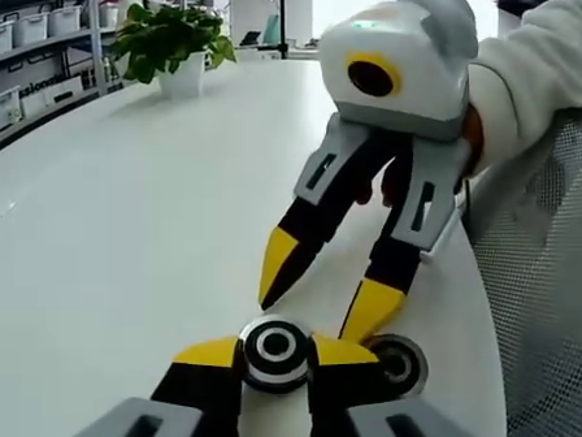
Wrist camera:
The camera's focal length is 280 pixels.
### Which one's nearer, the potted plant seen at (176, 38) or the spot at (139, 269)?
spot at (139, 269)

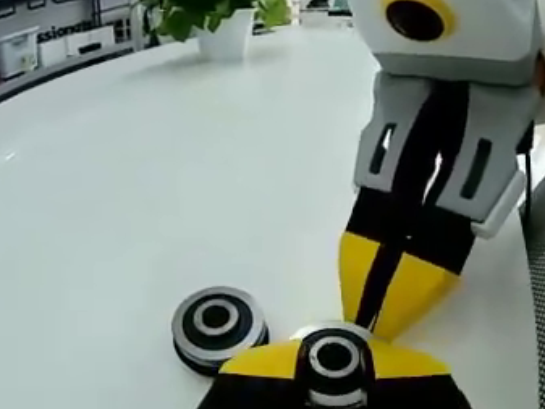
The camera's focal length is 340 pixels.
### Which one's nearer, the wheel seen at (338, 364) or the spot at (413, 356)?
spot at (413, 356)

